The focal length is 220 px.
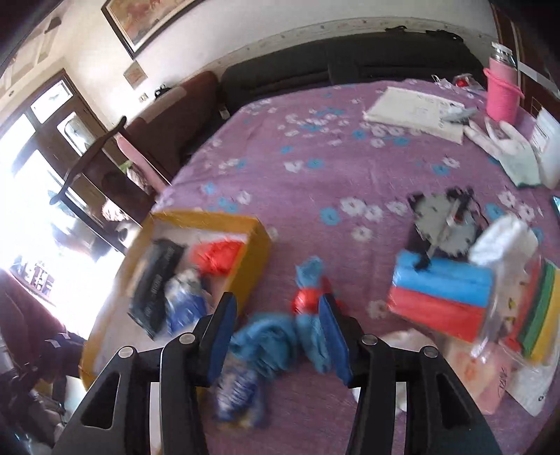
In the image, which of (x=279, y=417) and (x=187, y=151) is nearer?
(x=279, y=417)

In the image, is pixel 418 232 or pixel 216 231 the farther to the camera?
pixel 216 231

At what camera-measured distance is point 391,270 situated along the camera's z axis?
0.586 ft

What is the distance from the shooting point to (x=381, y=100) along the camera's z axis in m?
0.34

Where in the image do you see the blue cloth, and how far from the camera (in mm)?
[266, 341], 147 mm

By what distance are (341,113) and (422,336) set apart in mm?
415

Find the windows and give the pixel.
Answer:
(32, 196)

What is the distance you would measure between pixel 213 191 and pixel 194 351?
310 millimetres

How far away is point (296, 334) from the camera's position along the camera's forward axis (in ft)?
0.50

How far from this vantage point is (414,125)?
0.27m

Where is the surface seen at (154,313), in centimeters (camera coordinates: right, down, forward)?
(-15.0, 8.9, 22.4)

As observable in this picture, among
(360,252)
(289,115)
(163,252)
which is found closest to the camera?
(360,252)

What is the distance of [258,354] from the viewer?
149 millimetres

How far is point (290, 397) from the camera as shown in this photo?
0.483 feet

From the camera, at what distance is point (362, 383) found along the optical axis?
0.200 feet

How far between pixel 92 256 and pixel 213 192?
9.900 ft

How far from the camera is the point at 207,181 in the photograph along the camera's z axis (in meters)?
0.38

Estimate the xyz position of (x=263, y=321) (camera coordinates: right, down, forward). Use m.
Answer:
(-0.010, 0.063, 0.161)

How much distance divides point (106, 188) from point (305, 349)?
0.88m
